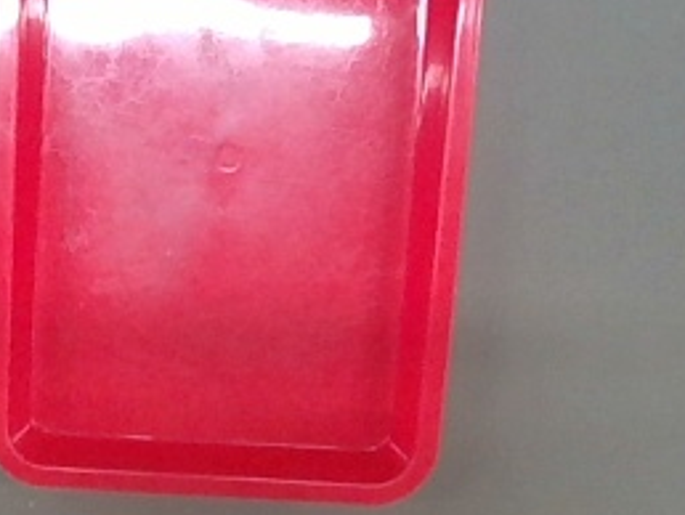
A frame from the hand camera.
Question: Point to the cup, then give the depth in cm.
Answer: not visible

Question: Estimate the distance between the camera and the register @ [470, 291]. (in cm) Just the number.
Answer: no register in this image

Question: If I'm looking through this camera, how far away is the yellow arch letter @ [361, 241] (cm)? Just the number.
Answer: not visible

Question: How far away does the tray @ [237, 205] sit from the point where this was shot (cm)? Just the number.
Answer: 60.2

